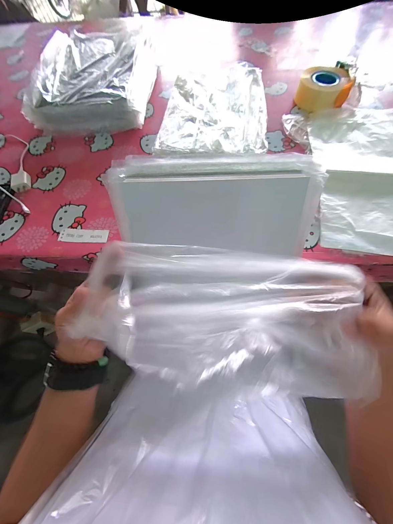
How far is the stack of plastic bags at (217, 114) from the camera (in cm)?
55.3
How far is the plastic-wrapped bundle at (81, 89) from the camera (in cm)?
61.4
